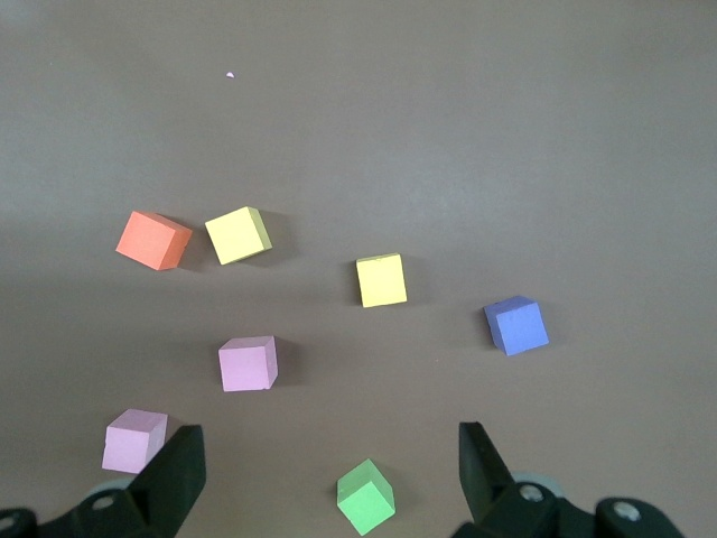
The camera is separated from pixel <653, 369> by 637 millimetres.
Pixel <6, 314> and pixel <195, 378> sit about 294 millimetres from each other.
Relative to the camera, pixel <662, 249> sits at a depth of 620 millimetres.
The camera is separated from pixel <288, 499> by 661 millimetres.
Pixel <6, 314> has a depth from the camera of 635 millimetres.
